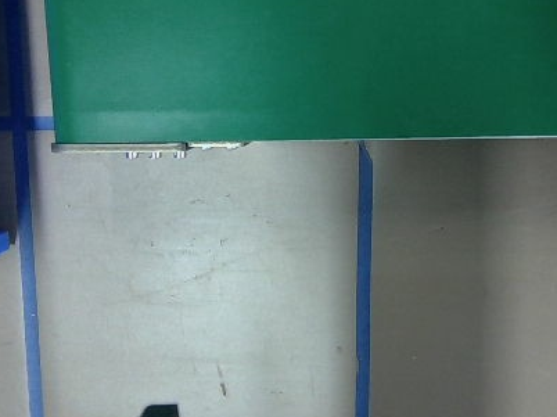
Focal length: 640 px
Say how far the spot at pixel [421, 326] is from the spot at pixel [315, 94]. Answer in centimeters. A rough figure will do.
20 centimeters

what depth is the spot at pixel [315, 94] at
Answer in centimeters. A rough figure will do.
37 centimeters

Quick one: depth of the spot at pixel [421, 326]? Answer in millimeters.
463 millimeters

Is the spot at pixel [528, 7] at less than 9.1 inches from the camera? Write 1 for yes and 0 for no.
0

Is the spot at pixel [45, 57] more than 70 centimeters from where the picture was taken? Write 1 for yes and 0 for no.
0

